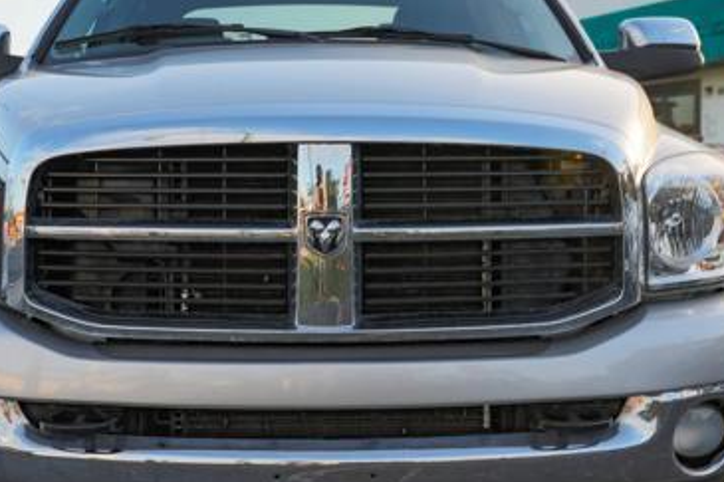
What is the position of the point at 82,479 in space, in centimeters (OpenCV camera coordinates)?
(-54, 46, 197)

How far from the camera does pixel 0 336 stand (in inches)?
79.4

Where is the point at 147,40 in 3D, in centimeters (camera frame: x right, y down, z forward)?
(-65, -60, 308)

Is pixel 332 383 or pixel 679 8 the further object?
pixel 679 8

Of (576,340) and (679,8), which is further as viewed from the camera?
(679,8)

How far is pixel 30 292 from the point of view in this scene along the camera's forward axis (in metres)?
2.08

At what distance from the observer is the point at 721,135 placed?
2356cm

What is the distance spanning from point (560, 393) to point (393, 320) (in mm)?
358

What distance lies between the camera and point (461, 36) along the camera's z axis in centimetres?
315

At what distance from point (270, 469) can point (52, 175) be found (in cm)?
76

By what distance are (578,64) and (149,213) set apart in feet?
4.87

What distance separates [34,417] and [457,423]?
2.76 ft

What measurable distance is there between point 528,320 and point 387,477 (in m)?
0.45

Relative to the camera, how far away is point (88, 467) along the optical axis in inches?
77.2

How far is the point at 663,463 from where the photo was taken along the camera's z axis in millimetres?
2106

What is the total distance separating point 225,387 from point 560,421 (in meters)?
0.67

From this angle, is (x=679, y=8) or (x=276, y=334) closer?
(x=276, y=334)

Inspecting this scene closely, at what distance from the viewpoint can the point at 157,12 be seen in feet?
11.1

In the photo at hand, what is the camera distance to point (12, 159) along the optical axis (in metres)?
2.12

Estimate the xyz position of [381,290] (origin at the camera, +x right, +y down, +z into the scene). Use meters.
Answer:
(0.04, 0.10, 2.12)

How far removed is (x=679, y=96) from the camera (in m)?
25.1
